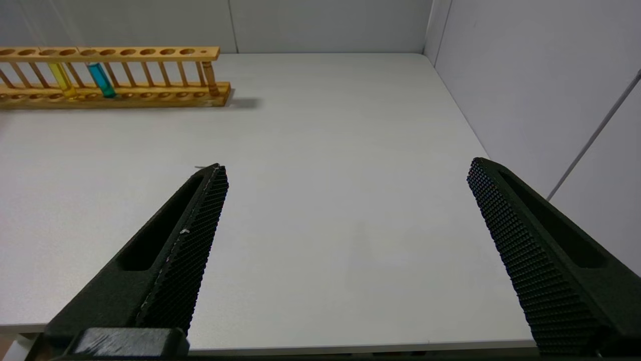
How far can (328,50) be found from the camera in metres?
0.770

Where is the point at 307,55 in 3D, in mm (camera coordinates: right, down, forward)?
(-38, -307, 775)

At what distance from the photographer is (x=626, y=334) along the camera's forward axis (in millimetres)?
62

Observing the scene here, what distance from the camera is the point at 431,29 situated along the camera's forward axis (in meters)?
0.744

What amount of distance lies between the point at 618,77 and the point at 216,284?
0.407 metres

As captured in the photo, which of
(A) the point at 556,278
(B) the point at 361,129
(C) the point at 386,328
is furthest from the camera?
(B) the point at 361,129

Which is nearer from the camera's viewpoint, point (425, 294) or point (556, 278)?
point (556, 278)

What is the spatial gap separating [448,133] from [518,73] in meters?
0.134

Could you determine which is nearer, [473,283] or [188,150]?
[473,283]

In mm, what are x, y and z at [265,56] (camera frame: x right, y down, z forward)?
(-134, -301, 763)

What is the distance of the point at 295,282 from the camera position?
0.296 m

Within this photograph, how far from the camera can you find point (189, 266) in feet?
0.277

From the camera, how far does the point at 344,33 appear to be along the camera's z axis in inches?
29.41

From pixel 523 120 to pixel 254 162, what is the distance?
1.181 feet

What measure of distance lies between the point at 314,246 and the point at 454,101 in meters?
0.450

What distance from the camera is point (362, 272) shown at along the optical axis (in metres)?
0.318

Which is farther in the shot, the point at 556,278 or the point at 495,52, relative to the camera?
the point at 495,52

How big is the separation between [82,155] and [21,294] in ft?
0.743

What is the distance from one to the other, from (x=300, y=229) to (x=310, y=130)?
0.709 feet

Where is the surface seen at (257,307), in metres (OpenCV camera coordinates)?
(-0.055, 0.102, 0.272)

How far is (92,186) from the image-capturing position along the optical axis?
1.210 ft

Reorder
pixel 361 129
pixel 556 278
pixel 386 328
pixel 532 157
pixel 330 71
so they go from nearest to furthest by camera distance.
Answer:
pixel 556 278 < pixel 386 328 < pixel 532 157 < pixel 361 129 < pixel 330 71

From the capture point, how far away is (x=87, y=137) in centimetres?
45.6
